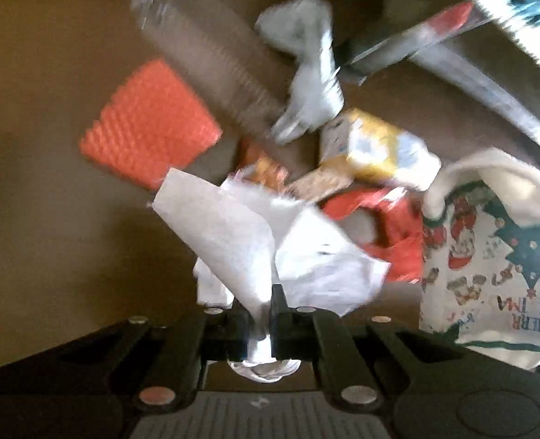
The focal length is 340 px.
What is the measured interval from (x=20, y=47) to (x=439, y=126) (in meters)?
0.516

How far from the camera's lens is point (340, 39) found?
1.185ft

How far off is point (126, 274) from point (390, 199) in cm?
27.9

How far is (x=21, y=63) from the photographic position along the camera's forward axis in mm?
232

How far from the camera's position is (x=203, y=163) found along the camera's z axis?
306mm

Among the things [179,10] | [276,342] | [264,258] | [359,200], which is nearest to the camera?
[276,342]

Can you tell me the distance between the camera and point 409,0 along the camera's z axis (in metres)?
0.246

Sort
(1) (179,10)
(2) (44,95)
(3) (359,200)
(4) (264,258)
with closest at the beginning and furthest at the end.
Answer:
1. (4) (264,258)
2. (2) (44,95)
3. (1) (179,10)
4. (3) (359,200)

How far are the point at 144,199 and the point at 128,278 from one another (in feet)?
0.236

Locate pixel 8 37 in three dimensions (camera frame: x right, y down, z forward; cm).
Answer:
(-24.9, -17.4, 22.2)

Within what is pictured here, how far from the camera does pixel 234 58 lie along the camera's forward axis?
0.310 metres

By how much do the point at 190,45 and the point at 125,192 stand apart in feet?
0.499

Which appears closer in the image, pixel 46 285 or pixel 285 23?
pixel 46 285

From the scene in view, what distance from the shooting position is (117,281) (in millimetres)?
281

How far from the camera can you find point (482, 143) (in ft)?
1.572

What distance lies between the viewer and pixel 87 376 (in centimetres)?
6.2

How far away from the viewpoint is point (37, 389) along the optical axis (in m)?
0.054

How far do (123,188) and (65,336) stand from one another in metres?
0.149

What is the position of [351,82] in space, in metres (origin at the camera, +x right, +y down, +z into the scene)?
(0.093, -0.153, 0.357)

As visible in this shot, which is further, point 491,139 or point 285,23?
point 491,139

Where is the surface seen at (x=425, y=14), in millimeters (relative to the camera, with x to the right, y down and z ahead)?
(131, -168, 227)

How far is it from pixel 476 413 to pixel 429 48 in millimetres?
311

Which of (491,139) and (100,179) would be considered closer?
(100,179)
